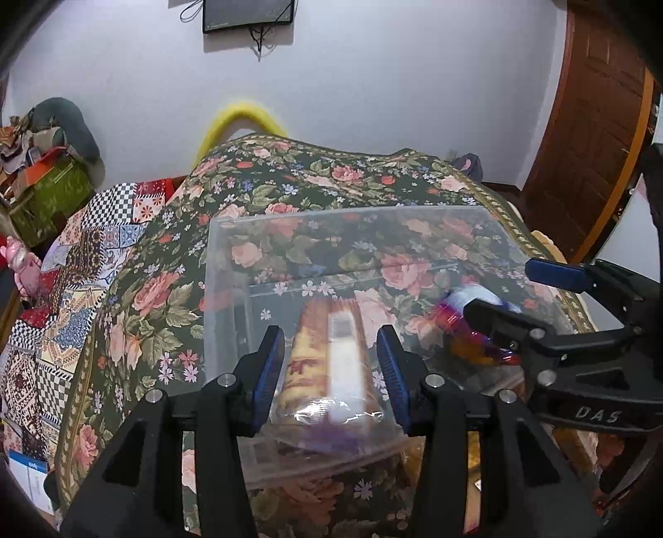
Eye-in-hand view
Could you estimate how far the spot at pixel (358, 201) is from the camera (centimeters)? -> Approximately 36.1 cm
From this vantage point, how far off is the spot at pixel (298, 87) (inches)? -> Approximately 39.2 in
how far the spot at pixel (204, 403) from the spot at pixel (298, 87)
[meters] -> Approximately 1.305 m
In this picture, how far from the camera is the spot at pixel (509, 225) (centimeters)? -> Approximately 35.6 cm
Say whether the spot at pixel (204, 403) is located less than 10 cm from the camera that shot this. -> Yes
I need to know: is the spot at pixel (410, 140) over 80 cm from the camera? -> Yes
